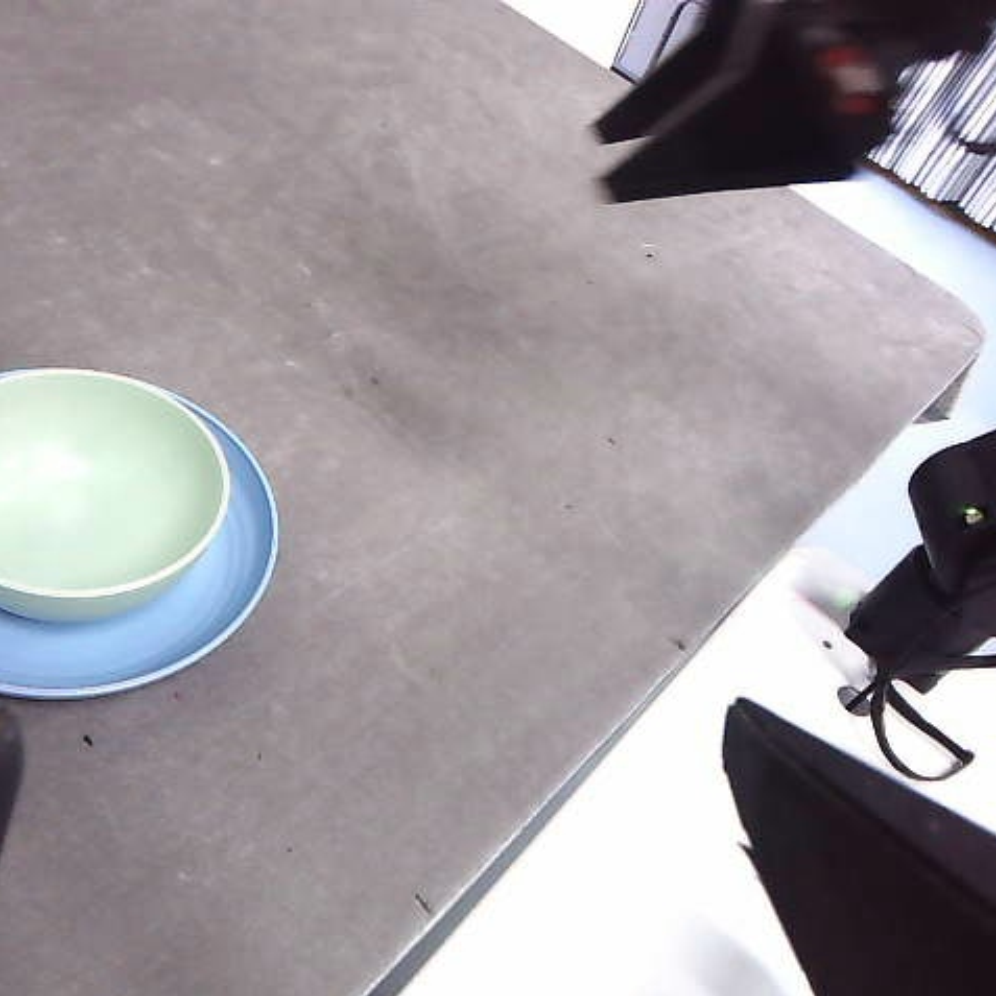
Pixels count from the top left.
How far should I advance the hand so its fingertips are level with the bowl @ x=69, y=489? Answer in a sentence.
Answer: Measured along the approach axis, the fingertips are short of the bowl @ x=69, y=489 by 0.361 m.
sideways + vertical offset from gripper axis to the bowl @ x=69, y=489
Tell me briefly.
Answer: Shift 0.161 m to the left and 0.096 m down.
